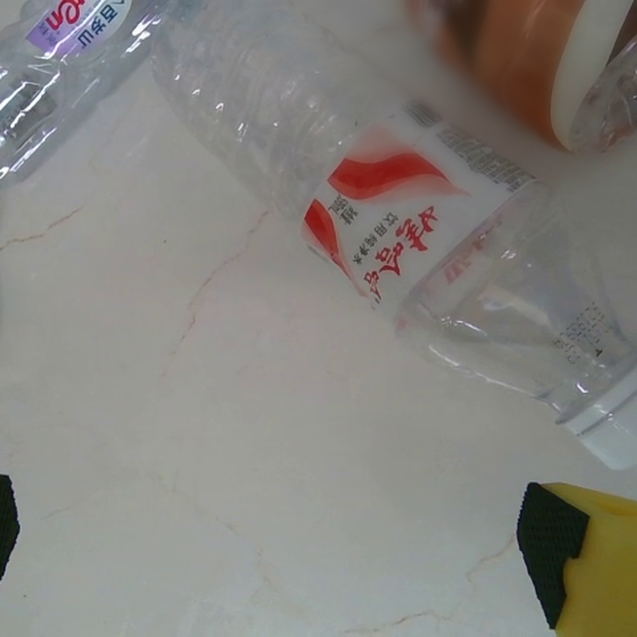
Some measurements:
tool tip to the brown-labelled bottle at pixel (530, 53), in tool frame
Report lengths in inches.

right by 3.0, up by 2.9, forward by 4.1

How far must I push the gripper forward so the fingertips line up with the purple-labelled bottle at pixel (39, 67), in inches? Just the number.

9.0

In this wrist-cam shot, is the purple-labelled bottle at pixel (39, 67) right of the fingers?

Nope.

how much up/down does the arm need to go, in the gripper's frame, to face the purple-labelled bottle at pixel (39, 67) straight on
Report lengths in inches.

up by 2.7

